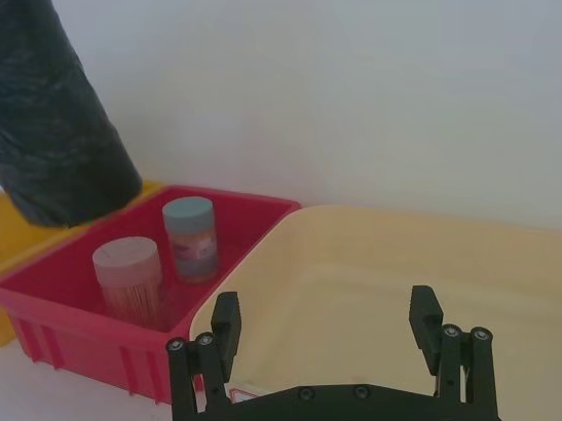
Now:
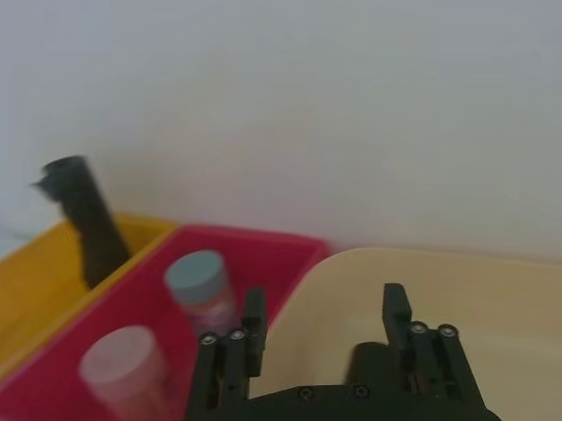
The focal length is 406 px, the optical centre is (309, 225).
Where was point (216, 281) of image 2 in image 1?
[206, 218]
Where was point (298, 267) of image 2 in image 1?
[272, 224]
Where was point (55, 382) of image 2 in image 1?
[51, 284]
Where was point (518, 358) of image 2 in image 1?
[443, 300]
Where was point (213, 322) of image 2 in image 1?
[199, 255]
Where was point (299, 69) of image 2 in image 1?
[299, 56]
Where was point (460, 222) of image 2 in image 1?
[408, 191]
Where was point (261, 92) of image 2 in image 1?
[264, 72]
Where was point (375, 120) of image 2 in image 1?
[352, 102]
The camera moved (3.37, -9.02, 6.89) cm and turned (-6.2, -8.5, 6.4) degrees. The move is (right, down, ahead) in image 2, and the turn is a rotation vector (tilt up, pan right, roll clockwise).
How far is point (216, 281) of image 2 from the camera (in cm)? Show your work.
Same point in image 1: (206, 218)
Lens distortion: small
Corrected for the turn = (206, 218) rotated by (6.2, 8.5, -6.4) degrees = (265, 183)
Disparity in y = 183 - 281 = -98 px
Pixels from centre = 183 - 225 = -42 px
Depth = (focal length * move down - pixels from centre * move ahead) / disparity = (406 * (-9.02) - (-42) * 6.89) / (-98) = (-3662.12 - (-289.38)) / (-98) = -3372.74 / (-98) = 34.4 cm
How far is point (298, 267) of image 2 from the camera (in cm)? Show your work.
Same point in image 1: (272, 224)
Lens distortion: small
Corrected for the turn = (272, 224) rotated by (6.2, 8.5, -6.4) degrees = (330, 181)
Disparity in y = 181 - 267 = -86 px
Pixels from centre = 181 - 225 = -44 px
Depth = (focal length * move down - pixels from centre * move ahead) / disparity = (406 * (-9.02) - (-44) * 6.89) / (-86) = (-3662.12 - (-303.16)) / (-86) = -3358.96 / (-86) = 39.1 cm
